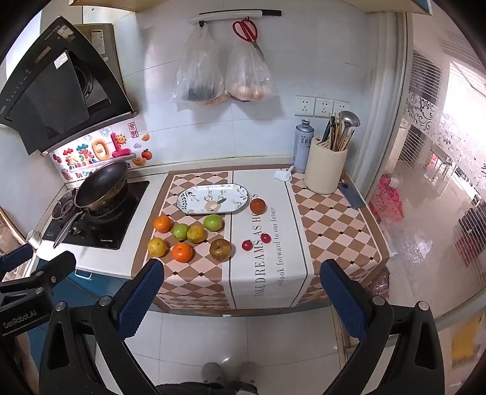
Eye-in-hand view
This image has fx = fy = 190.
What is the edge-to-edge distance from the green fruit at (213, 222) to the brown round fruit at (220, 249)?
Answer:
About 2.9 inches.
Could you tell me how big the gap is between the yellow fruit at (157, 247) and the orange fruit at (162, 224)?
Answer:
About 2.3 inches.
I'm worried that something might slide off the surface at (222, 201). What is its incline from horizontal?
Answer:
About 1 deg.
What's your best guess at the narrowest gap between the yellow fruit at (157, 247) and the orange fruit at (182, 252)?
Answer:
About 1.3 inches.
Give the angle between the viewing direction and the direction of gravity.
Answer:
About 47 deg.
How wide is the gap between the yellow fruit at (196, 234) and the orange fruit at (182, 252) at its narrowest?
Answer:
About 1.0 inches.
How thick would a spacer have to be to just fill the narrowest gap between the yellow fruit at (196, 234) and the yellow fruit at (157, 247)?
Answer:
About 3.0 inches.
